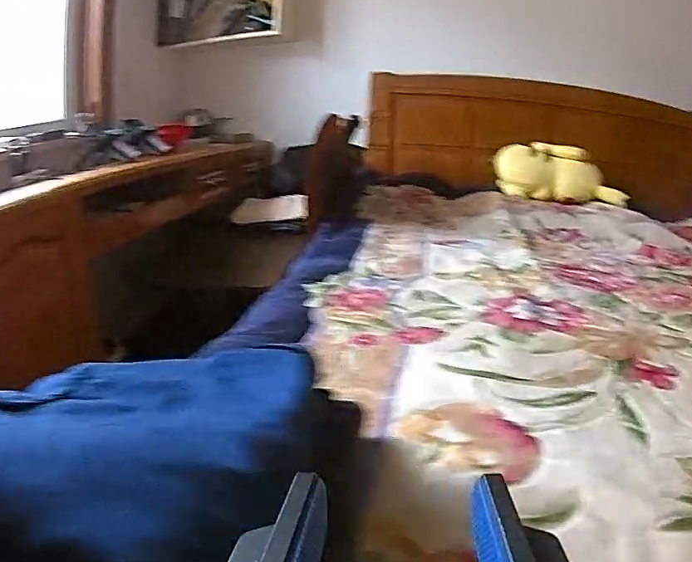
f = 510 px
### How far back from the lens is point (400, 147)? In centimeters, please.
Close to 189.1 cm.

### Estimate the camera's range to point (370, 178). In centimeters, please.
Maybe 173.6 cm.

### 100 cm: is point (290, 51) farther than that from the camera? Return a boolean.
True

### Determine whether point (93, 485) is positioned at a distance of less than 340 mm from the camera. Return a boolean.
True

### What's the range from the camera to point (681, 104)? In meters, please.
Depth: 1.648 m.

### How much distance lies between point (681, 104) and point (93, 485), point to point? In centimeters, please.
Straight line: 219.8 cm.

